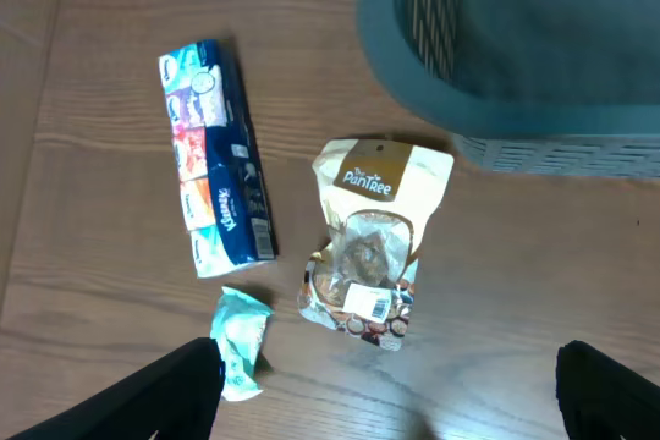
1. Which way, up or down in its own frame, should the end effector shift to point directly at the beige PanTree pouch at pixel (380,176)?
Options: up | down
down
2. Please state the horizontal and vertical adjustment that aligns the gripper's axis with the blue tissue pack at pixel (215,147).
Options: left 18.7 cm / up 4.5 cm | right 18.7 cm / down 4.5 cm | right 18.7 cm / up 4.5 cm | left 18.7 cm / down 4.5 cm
left 18.7 cm / down 4.5 cm
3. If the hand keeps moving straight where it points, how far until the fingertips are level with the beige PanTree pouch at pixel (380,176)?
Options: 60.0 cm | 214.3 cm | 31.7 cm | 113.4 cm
31.7 cm
